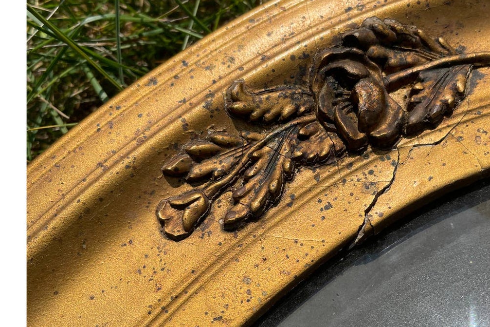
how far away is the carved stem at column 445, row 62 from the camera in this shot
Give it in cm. 31.5 cm.
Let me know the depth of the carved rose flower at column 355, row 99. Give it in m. 0.306 m.
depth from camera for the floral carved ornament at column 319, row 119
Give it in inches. 12.1 in.
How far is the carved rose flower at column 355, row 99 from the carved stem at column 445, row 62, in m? 0.036 m.
